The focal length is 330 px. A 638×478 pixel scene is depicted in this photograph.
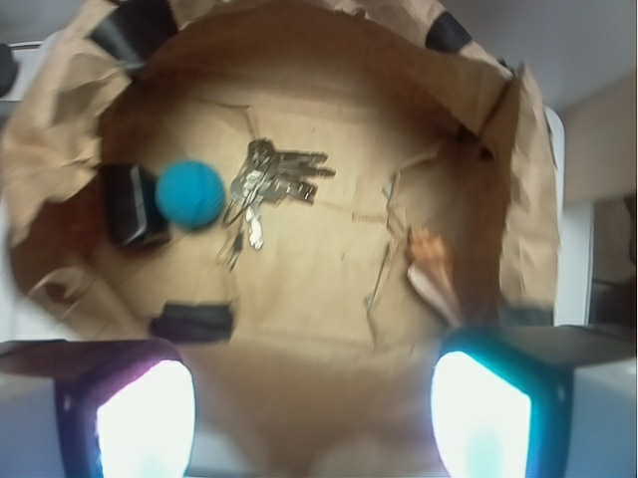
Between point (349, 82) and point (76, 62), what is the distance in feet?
0.548

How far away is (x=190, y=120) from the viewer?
23.0cm

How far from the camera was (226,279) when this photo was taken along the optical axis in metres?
0.224

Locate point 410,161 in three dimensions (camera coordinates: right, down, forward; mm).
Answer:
(73, -56, 223)

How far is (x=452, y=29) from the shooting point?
0.149 metres

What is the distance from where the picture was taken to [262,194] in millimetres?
229

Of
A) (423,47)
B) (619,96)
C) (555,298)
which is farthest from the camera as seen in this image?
(619,96)

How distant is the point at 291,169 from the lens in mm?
233

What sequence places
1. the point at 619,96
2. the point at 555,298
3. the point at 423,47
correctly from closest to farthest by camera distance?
1. the point at 555,298
2. the point at 423,47
3. the point at 619,96

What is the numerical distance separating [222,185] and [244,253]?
4.9cm

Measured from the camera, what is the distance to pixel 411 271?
21.9cm

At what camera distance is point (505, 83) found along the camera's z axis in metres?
0.150

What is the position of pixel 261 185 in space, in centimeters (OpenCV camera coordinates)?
(-2.9, -4.1, 22.9)

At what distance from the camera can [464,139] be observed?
227mm

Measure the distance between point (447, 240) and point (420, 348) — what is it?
3.05 inches

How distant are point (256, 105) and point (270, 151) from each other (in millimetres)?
36

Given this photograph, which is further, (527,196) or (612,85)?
(612,85)

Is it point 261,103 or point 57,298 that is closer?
point 57,298

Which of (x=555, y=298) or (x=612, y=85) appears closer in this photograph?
(x=555, y=298)

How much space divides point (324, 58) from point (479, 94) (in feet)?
0.343

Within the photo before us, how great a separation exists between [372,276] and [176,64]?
0.653 ft

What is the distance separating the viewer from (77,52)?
12.4 centimetres

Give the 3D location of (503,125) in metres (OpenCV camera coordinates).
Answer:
(0.096, -0.057, 0.152)
